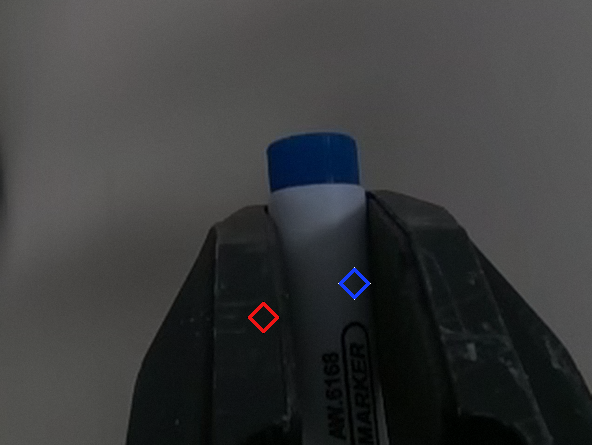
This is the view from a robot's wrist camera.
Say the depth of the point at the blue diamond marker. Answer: approximately 0.094 meters
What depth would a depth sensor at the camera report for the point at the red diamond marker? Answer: approximately 0.073 meters
